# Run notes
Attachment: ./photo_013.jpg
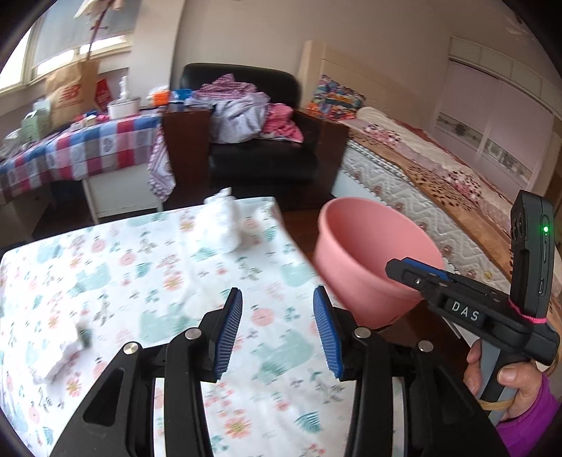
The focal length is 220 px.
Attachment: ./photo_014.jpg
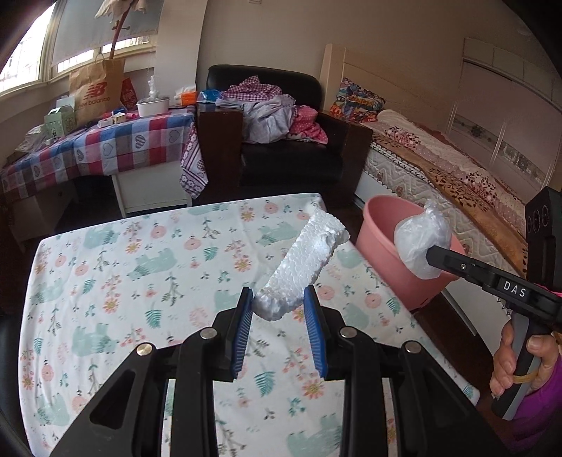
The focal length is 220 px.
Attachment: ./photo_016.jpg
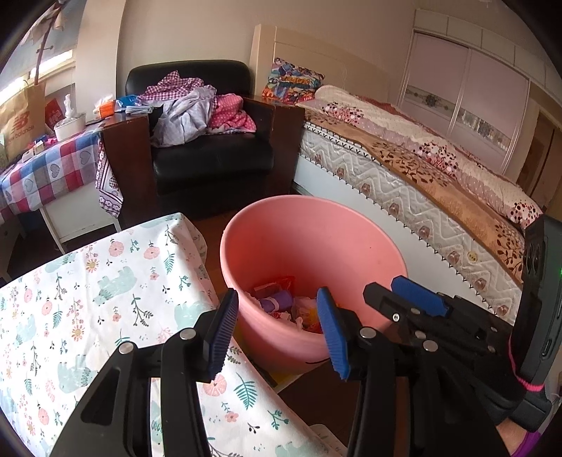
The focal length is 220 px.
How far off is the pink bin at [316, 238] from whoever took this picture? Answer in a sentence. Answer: The z-distance from the camera to the pink bin at [316, 238] is 14.0 in.
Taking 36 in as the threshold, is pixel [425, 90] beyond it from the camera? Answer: Yep
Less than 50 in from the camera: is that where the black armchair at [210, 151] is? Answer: Yep
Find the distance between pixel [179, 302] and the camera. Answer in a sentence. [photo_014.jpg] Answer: Along the camera's viewing axis, pixel [179, 302] is 8.3 in out.
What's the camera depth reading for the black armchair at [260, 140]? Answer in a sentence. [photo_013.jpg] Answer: Along the camera's viewing axis, the black armchair at [260, 140] is 39.8 in out.
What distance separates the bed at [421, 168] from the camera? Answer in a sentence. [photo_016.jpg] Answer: From where the picture was taken, the bed at [421, 168] is about 27.7 in away.
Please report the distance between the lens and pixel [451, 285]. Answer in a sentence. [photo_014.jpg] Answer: The image puts pixel [451, 285] at a depth of 30.4 in.
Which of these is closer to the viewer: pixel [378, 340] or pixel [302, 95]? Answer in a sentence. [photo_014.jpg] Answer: Of the two, pixel [378, 340] and pixel [302, 95], the one nearest the camera is pixel [378, 340].
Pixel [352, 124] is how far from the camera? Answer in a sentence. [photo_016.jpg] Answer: The image puts pixel [352, 124] at a depth of 39.2 in.
